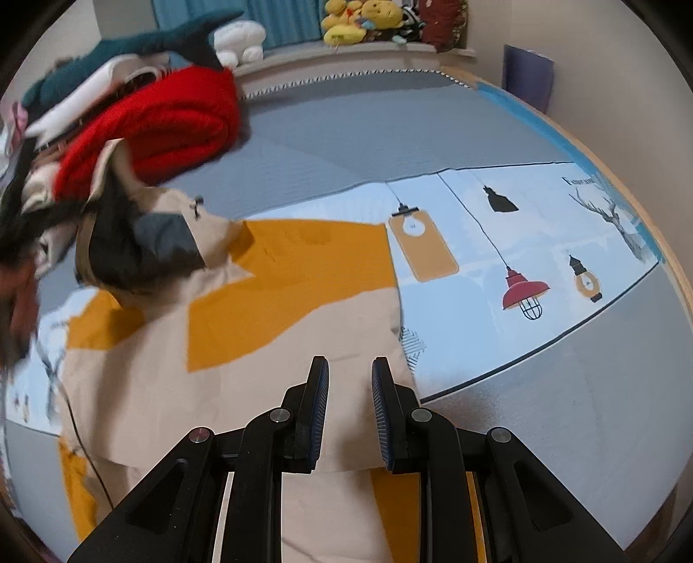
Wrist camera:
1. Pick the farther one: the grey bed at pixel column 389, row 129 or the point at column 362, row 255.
the grey bed at pixel column 389, row 129
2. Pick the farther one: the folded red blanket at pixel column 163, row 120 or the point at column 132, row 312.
the folded red blanket at pixel column 163, row 120
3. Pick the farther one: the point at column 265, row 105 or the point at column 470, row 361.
the point at column 265, row 105
